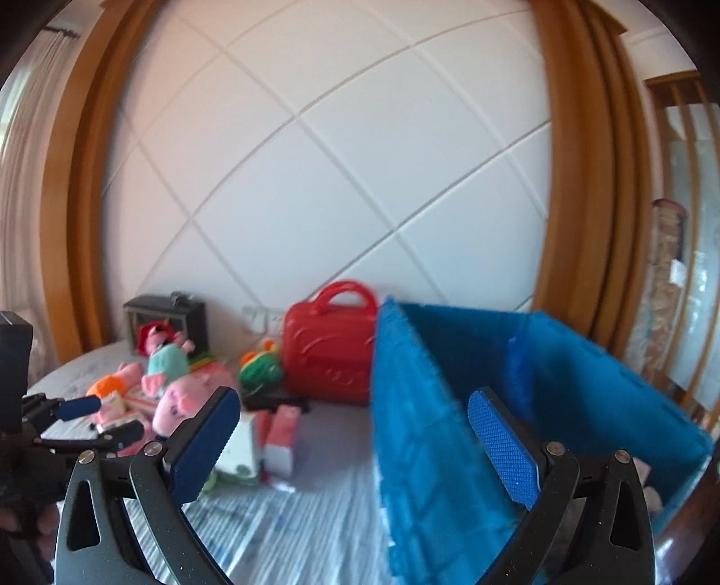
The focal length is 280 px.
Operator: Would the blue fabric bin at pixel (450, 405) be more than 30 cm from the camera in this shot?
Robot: no
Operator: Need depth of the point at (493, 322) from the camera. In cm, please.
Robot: 58.4 cm
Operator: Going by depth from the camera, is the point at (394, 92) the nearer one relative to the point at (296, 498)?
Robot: no
